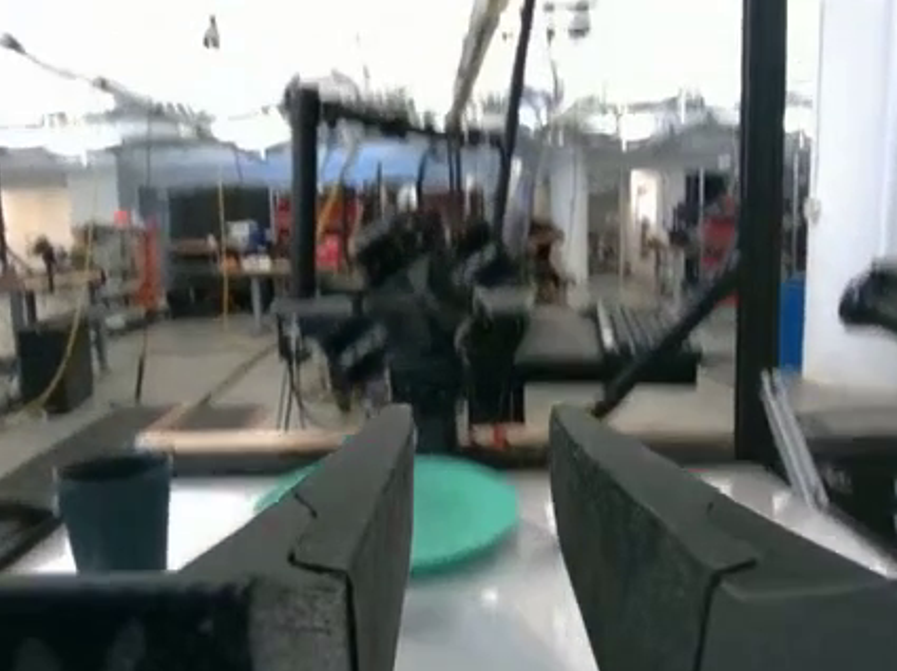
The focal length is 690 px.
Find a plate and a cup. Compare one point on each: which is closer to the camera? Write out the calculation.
Plate: pixel (446, 509), depth ≈ 56.7 cm
Cup: pixel (115, 509), depth ≈ 48.5 cm
Compare the depths: 48.5 < 56.7
Answer: cup
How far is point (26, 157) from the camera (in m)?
4.44
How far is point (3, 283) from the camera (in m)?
3.98
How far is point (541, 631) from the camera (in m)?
0.41
